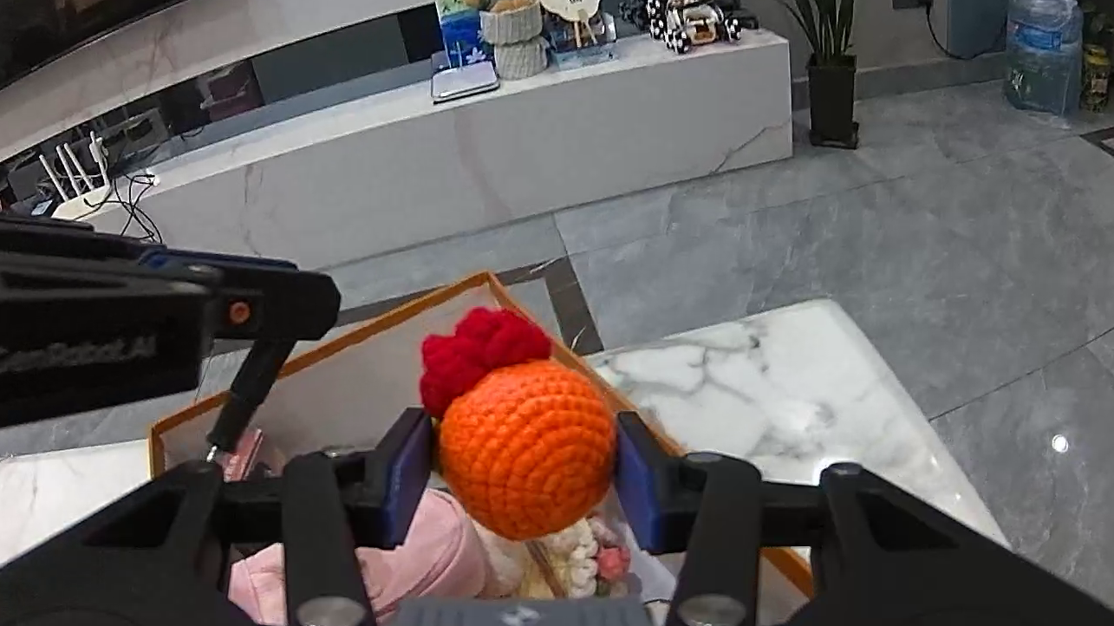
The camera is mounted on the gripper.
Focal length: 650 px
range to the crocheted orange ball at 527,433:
0.117 metres
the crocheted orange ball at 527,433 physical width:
0.034 metres
